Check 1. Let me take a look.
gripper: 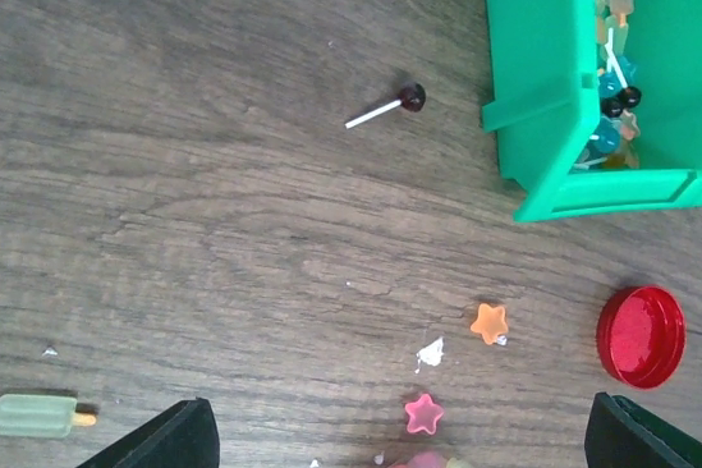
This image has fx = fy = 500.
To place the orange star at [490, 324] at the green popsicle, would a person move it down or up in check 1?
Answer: down
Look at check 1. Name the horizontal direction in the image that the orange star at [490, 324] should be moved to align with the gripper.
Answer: left
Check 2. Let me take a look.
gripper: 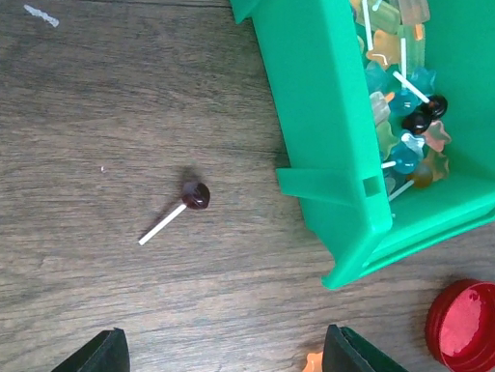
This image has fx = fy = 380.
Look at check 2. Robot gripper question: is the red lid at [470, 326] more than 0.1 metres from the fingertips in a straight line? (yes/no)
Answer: yes
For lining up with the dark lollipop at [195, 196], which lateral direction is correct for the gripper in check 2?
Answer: left
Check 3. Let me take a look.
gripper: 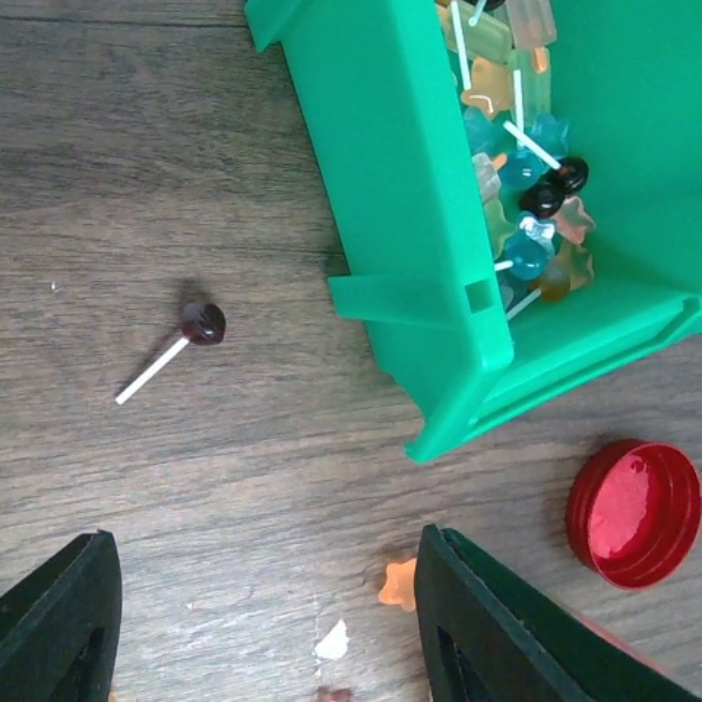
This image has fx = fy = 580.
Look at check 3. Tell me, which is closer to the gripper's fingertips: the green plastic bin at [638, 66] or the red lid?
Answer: green plastic bin
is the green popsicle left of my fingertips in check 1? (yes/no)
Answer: yes
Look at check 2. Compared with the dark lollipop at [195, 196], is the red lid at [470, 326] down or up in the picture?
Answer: down
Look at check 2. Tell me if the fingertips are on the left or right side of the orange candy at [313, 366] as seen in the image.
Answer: left
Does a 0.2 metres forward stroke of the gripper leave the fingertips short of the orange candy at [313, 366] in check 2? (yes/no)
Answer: no
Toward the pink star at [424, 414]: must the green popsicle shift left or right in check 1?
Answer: right
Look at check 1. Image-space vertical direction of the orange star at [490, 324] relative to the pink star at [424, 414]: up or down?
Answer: up
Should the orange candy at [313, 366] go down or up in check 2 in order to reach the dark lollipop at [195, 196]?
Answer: up
